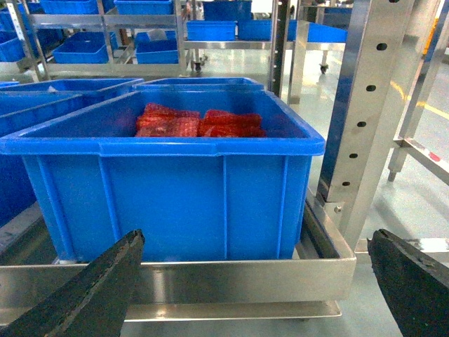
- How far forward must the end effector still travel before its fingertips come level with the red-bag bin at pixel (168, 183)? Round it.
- 0.19 meters
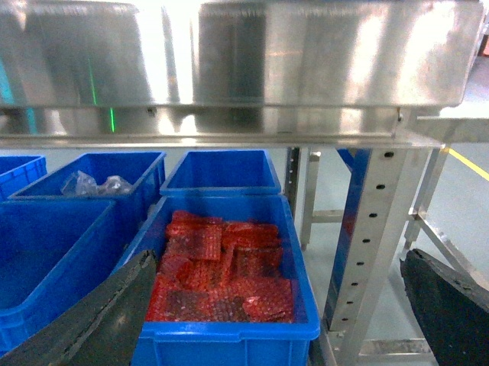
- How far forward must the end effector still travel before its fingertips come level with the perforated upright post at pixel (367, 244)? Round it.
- 0.29 meters
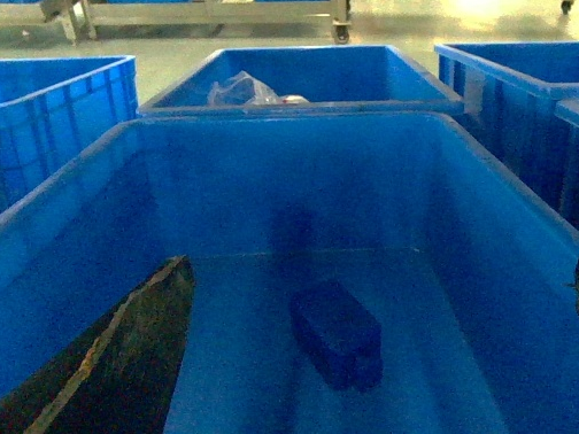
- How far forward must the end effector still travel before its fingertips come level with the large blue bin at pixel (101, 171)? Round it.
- 0.24 meters
